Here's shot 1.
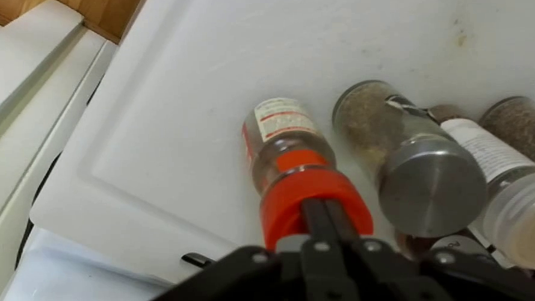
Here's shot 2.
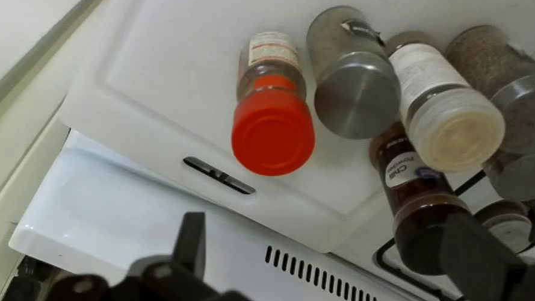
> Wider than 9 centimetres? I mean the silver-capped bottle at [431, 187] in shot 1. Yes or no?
No.
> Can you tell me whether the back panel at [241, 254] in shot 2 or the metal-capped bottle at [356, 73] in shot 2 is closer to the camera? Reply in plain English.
The nearer one is the metal-capped bottle.
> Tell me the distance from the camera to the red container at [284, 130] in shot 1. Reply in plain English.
About 21.4 centimetres from the camera.
